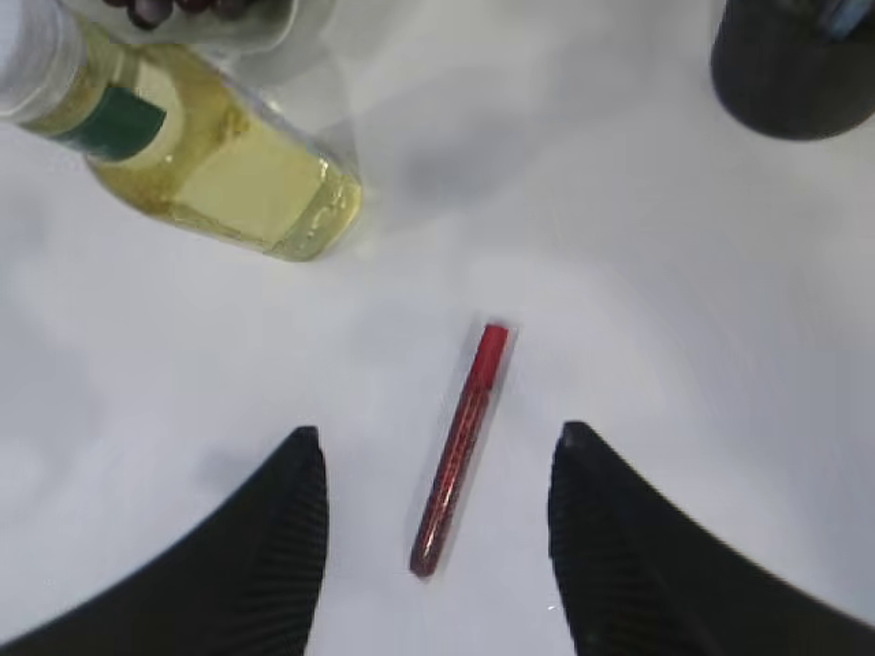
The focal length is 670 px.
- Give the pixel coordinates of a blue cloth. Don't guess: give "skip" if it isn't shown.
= skip
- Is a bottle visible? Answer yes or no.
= yes
